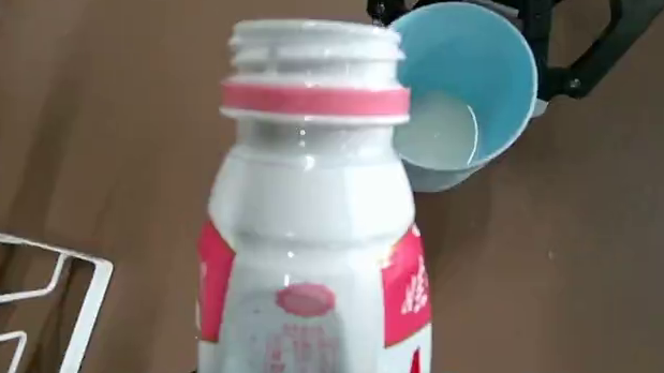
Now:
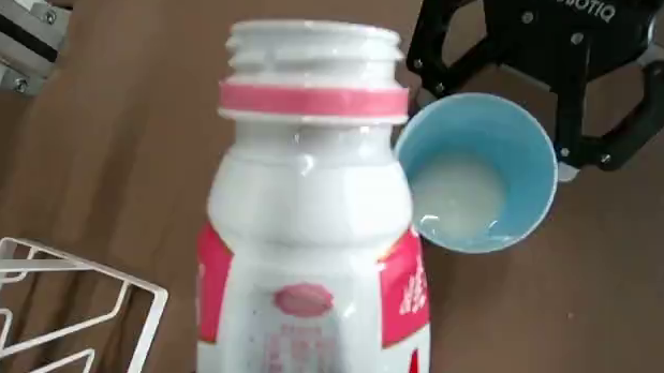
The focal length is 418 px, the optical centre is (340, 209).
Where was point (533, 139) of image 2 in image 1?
[500, 47]
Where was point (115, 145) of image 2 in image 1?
[49, 108]
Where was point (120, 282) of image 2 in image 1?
[57, 254]
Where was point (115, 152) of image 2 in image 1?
[50, 116]
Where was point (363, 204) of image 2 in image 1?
moved
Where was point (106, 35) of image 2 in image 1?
out of view
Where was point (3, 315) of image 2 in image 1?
out of view
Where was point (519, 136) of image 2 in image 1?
[485, 48]
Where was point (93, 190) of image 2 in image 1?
[26, 158]
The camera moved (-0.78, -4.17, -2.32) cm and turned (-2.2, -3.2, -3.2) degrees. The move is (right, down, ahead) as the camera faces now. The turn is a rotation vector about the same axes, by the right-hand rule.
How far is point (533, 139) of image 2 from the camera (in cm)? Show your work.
Same point in image 1: (500, 47)
Lens distortion: small
Corrected for the turn = (500, 47) rotated by (2.2, 3.2, 3.2) degrees = (540, 34)
Parallax in y = 34 - 139 = -105 px
Pixels from centre = 34 - 209 = -175 px
Depth = (focal length × move down - pixels from centre × move ahead) / parallax = (418 × (-4.17) - (-175) × (-2.32)) / (-105) = (-1743.06 - 406) / (-105) = -2149.06 / (-105) = 20.5 cm
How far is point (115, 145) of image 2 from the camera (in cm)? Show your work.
Same point in image 1: (49, 108)
Lens distortion: small
Corrected for the turn = (49, 108) rotated by (2.2, 3.2, 3.2) degrees = (86, 80)
Parallax in y = 80 - 145 = -65 px
Pixels from centre = 80 - 209 = -129 px
Depth = (focal length × move down - pixels from centre × move ahead) / parallax = (418 × (-4.17) - (-129) × (-2.32)) / (-65) = (-1743.06 - 299.28) / (-65) = -2042.34 / (-65) = 31.4 cm
